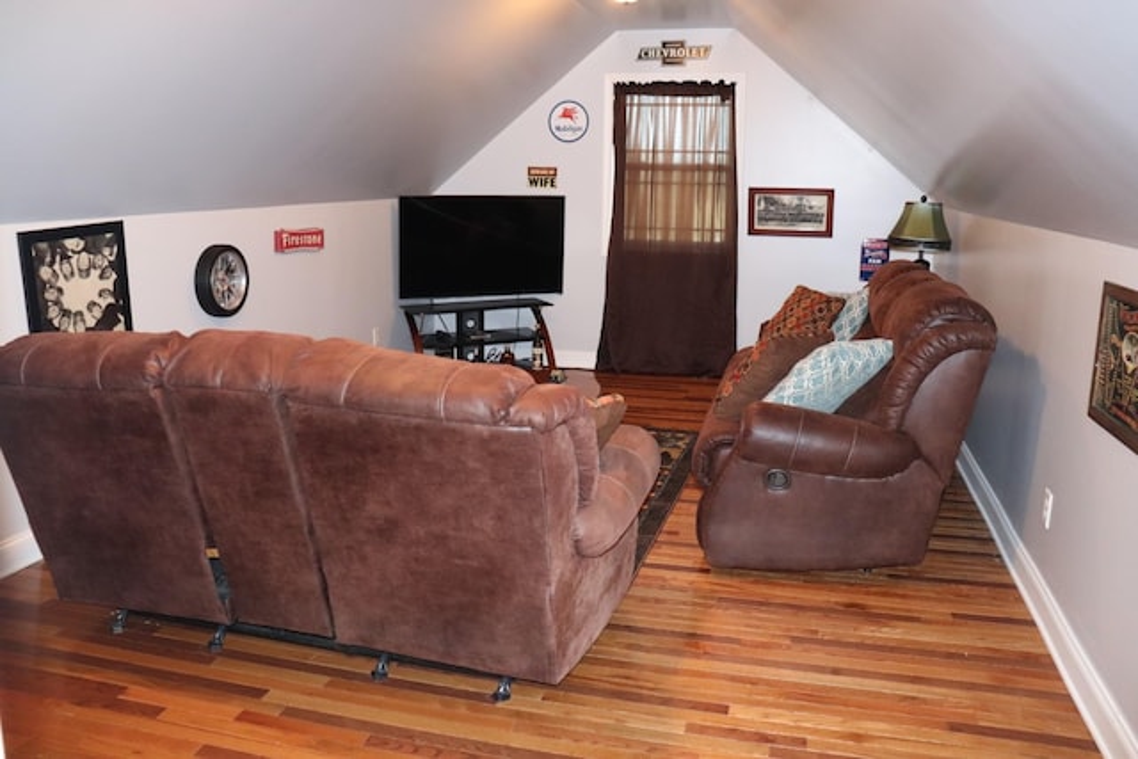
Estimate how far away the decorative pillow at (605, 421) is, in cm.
299.8
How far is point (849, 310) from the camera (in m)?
4.992
